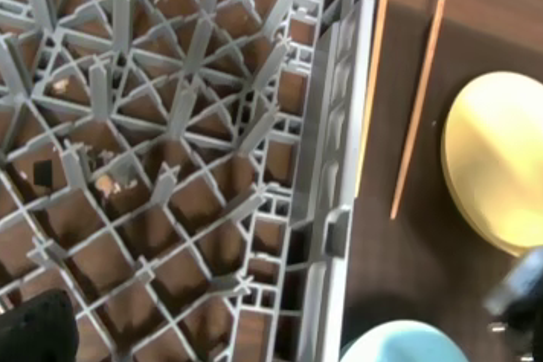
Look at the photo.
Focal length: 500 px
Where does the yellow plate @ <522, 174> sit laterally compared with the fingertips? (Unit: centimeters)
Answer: 20.9 cm right.
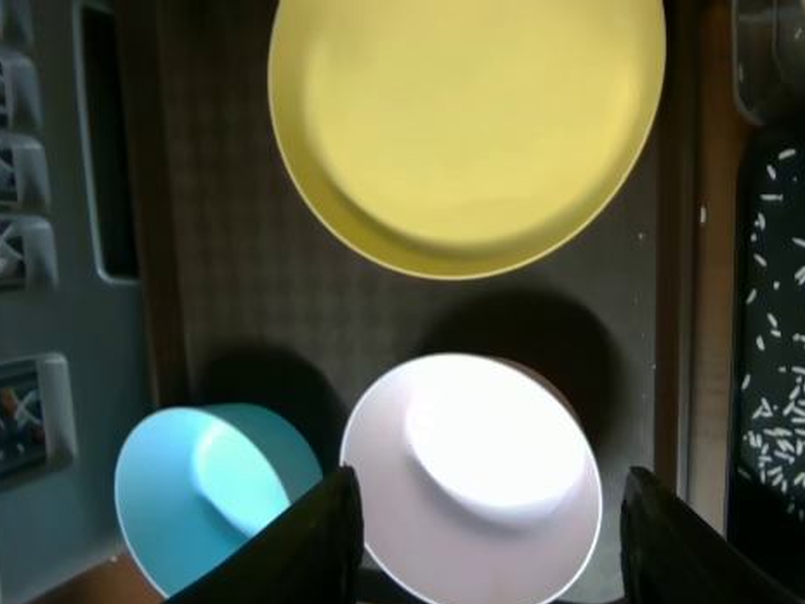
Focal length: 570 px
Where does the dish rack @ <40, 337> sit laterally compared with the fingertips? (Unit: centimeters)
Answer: 22.5 cm left.
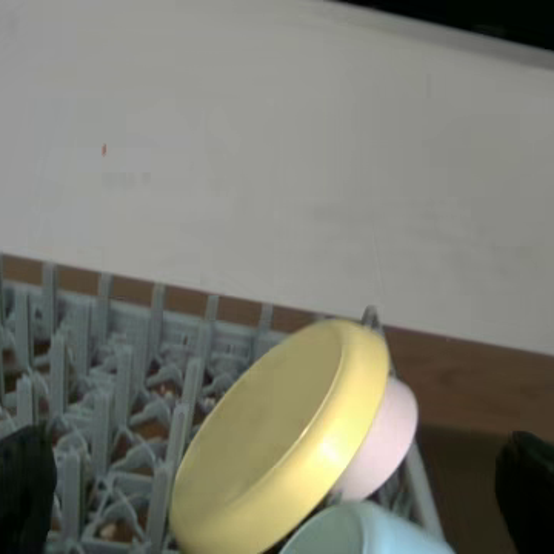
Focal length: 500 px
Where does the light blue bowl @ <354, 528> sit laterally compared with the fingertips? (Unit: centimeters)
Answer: 3.9 cm right.
